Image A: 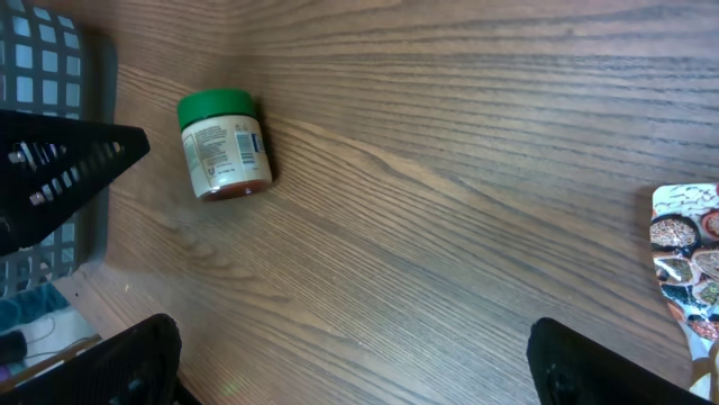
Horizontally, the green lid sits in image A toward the left.
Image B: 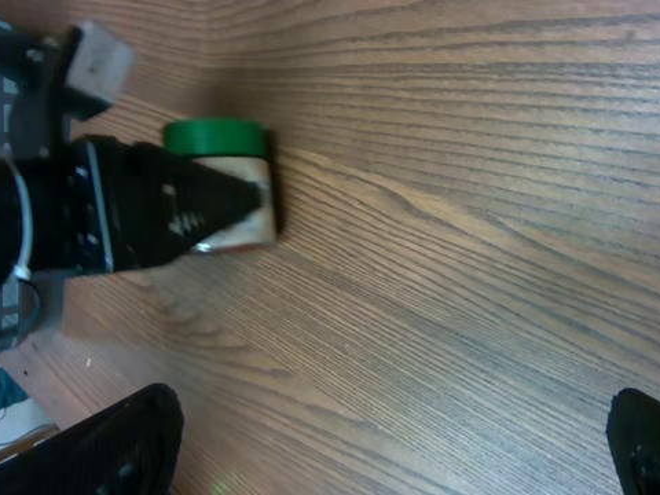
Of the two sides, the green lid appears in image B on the left.
